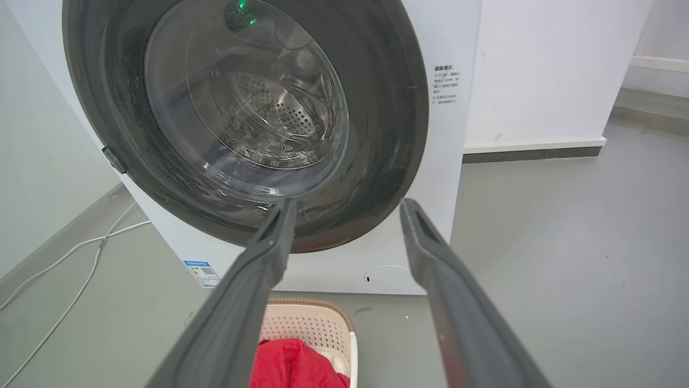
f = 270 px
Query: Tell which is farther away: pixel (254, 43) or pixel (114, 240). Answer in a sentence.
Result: Checking pixel (254, 43) against pixel (114, 240), the farther from the camera turns out to be pixel (114, 240).
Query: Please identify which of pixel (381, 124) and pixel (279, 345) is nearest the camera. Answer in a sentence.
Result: The nearer to the camera, of pixel (381, 124) and pixel (279, 345), is pixel (381, 124).
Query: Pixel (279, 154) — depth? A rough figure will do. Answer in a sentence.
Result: Measured from the camera, pixel (279, 154) is 49 cm away.
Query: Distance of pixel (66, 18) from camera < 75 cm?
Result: yes
